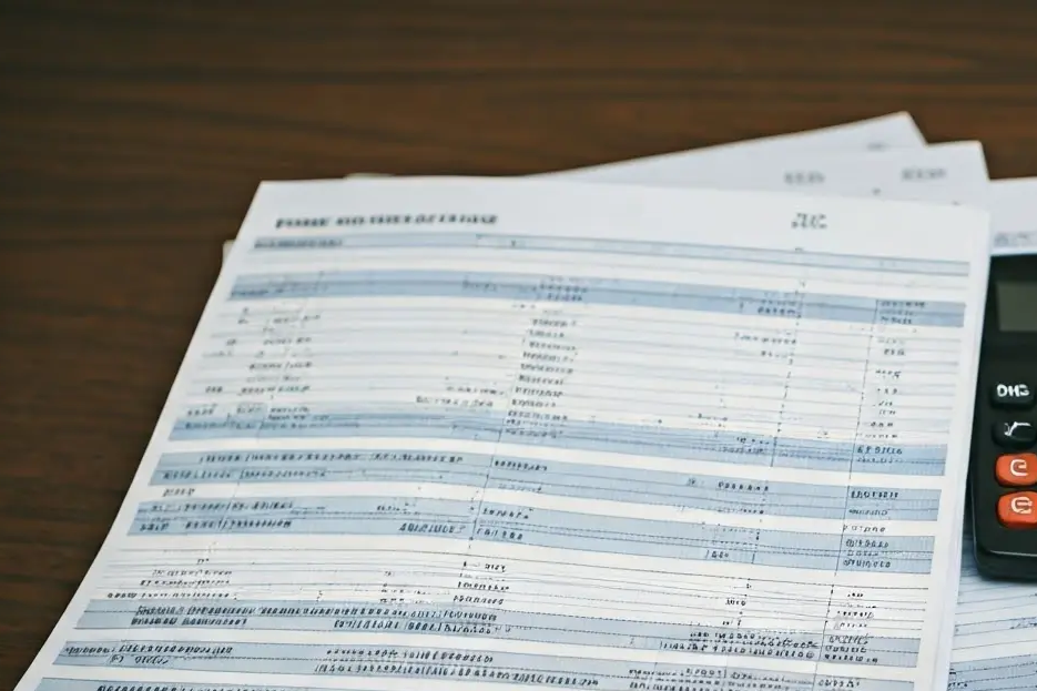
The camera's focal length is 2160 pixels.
Depth to the paper document @ [764, 148], please. Report lengths in mm. Return JSON.

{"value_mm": 679}

